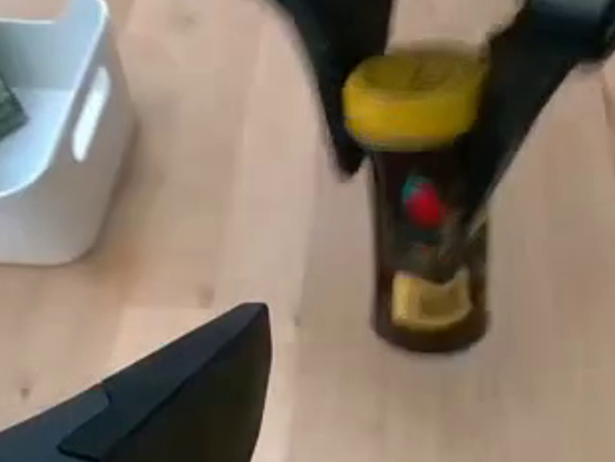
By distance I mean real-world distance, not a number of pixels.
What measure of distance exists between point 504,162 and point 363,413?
172 mm

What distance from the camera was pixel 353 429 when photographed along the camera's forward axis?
317 millimetres

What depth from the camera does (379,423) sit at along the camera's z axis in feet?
1.041

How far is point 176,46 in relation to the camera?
458 millimetres

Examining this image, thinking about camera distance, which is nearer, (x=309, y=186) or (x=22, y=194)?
(x=22, y=194)

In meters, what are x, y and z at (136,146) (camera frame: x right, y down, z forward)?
(-0.104, -0.052, 0.416)

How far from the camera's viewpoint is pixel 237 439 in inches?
3.57

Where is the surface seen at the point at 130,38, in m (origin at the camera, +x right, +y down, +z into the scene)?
(-0.120, -0.133, 0.464)

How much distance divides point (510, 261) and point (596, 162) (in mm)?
94

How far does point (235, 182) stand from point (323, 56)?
19.5cm

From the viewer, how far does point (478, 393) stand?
1.049ft

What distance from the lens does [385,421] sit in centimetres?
31.7

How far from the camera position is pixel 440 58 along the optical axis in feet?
0.659

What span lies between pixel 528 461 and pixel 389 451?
0.068 metres

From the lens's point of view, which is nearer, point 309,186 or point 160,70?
point 309,186

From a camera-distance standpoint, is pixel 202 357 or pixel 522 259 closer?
pixel 202 357

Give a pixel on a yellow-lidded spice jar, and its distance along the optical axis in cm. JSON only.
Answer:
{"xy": [422, 214], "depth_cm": 20.7}

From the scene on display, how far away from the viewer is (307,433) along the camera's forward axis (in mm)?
319
